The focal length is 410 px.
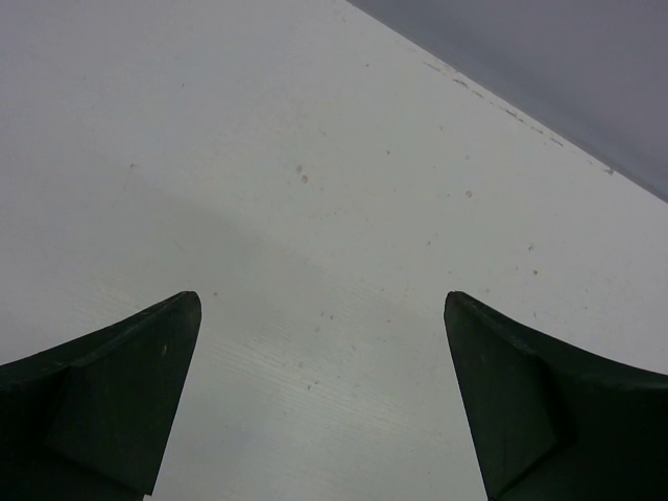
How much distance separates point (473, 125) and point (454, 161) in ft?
0.214

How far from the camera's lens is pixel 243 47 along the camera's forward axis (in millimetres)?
405

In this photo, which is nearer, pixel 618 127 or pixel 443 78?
pixel 443 78

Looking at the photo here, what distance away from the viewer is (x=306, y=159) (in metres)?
0.385

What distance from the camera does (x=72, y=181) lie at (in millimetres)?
309

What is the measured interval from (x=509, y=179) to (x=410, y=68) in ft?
0.569

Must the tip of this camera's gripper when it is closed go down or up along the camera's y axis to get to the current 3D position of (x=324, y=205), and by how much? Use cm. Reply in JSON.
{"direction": "up", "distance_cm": 6.9}

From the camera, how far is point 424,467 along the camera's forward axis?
326 millimetres

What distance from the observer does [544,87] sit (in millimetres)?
514

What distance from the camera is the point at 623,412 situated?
0.055 m

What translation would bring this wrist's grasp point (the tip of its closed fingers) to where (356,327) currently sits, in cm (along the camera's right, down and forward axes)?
(2.2, 3.8, 19.7)

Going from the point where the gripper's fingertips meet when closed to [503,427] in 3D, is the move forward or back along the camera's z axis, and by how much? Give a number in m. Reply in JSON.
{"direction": "back", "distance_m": 0.052}

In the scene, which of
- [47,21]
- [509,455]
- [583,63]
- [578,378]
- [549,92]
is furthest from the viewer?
[549,92]

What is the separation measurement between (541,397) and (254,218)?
298 mm

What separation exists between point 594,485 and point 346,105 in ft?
1.335

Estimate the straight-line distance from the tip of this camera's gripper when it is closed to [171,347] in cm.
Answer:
5.0

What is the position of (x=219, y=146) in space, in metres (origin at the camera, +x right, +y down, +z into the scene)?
(-0.107, -0.095, 0.360)

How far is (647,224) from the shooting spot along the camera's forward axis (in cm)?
52.6

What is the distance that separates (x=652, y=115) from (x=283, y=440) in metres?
0.572

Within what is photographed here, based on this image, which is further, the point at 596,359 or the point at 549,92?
the point at 549,92

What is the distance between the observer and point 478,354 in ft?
0.374

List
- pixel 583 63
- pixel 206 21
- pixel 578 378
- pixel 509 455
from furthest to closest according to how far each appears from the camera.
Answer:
pixel 583 63 → pixel 206 21 → pixel 509 455 → pixel 578 378

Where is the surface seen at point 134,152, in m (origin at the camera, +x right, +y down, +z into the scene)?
(-0.170, -0.083, 0.332)

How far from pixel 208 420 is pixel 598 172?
54.3 cm

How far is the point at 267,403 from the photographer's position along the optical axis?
0.302m

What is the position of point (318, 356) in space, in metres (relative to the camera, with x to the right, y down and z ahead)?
(-0.018, 0.082, 0.327)

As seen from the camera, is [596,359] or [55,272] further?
[55,272]
